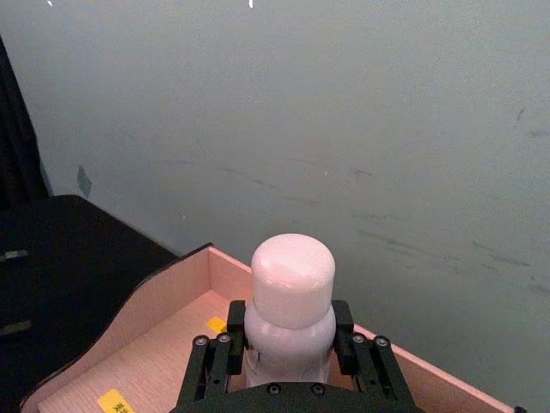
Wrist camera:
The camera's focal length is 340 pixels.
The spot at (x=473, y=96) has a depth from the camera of 23.6 cm.
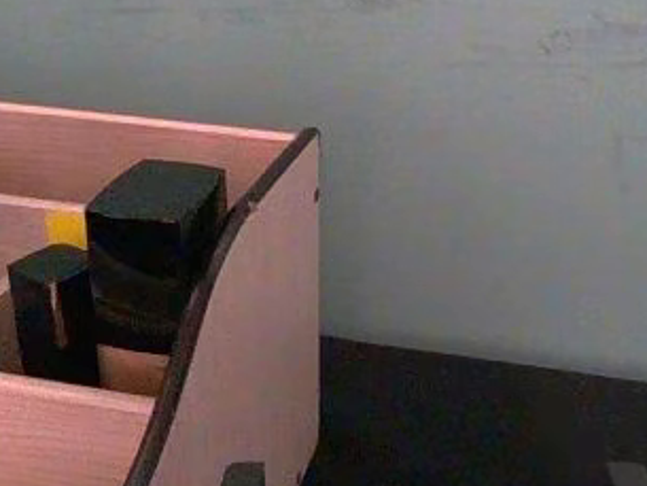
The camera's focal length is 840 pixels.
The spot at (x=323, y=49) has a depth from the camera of 37.4 cm.
